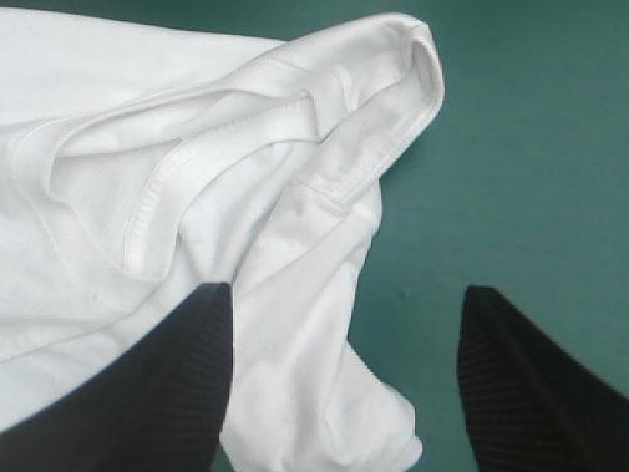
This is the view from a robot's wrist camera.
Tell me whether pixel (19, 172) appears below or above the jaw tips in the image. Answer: above
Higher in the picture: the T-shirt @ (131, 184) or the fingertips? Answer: the T-shirt @ (131, 184)
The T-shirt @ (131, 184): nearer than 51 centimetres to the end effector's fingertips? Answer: yes
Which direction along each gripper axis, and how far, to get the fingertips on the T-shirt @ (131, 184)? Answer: left: 11.6 centimetres, down: 5.5 centimetres and forward: 20.8 centimetres
